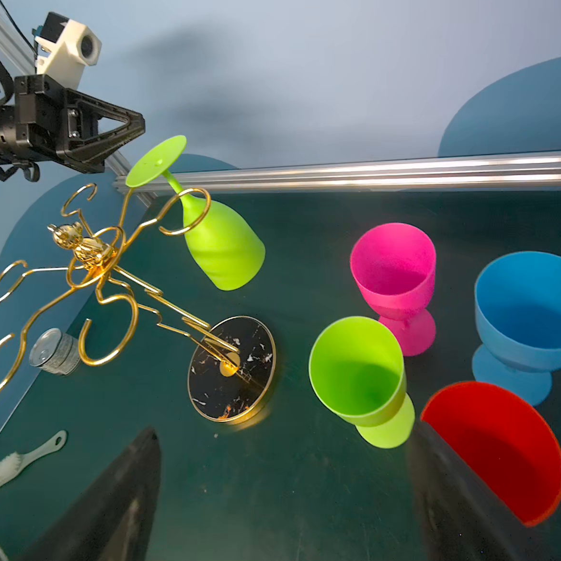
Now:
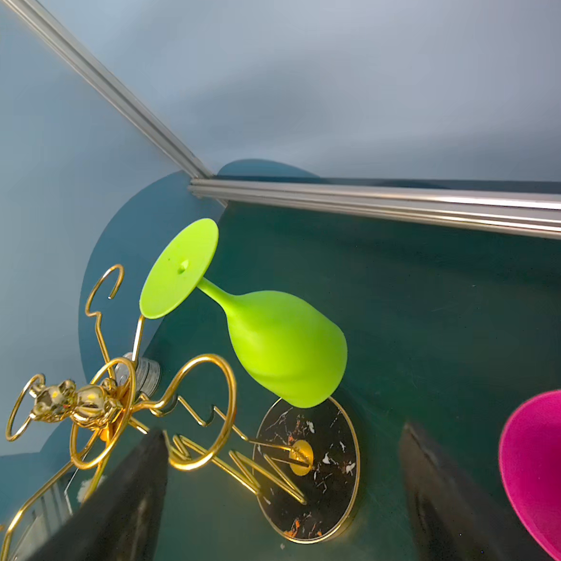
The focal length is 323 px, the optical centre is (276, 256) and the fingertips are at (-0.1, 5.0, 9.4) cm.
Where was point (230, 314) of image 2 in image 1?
[185, 204]
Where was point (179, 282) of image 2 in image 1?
[155, 165]
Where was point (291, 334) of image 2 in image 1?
[228, 220]
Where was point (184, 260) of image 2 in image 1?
[159, 159]
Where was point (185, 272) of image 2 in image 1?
[159, 165]
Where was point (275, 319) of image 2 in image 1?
[217, 212]
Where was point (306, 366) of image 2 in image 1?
[236, 247]
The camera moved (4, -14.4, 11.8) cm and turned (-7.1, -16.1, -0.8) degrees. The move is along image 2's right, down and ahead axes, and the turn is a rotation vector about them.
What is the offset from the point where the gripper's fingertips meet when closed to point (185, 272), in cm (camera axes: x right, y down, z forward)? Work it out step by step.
Same point in image 1: (159, 165)
Lens distortion: small
With the camera's turn undone = (159, 165) rotated by (7.1, 16.1, 0.8) degrees = (253, 126)
Disparity in y = 126 - 272 = -146 px
Pixels from centre = 126 - 256 = -130 px
Depth = (focal length * move down - pixels from centre * move ahead) / disparity = (323 * (-14.4) - (-130) * 11.8) / (-146) = (-4651.2 - (-1534)) / (-146) = -3117.2 / (-146) = 21.4 cm
Right of the camera = (x - centre x) * depth / focal length = (185 - 276) * 21.4 / 323 = -6.0 cm
Down from the camera = (y - centre y) * depth / focal length = (272 - 256) * 21.4 / 323 = 1.1 cm
From the fingertips = (right, down, depth) - fingertips = (-6.0, 1.1, 21.4) - (-0.1, 5.0, 9.4) = (-5.9, -3.9, 12.0) cm
Between the fingers? no
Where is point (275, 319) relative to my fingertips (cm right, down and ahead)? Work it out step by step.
Same point in image 1: (217, 212)
Lens distortion: small
With the camera's turn undone = (217, 212) rotated by (7.1, 16.1, 0.8) degrees = (309, 171)
Disparity in y = 171 - 319 = -148 px
Pixels from centre = 171 - 256 = -85 px
Depth = (focal length * move down - pixels from centre * move ahead) / disparity = (323 * (-14.4) - (-85) * 11.8) / (-148) = (-4651.2 - (-1003)) / (-148) = -3648.2 / (-148) = 24.6 cm
Right of the camera: about -0.1 cm
Down from the camera: about 4.5 cm
From the fingertips = (right, down, depth) - fingertips = (-0.1, 4.5, 24.6) - (-0.1, 5.0, 9.4) = (0.0, -0.5, 15.2) cm
Between the fingers? no
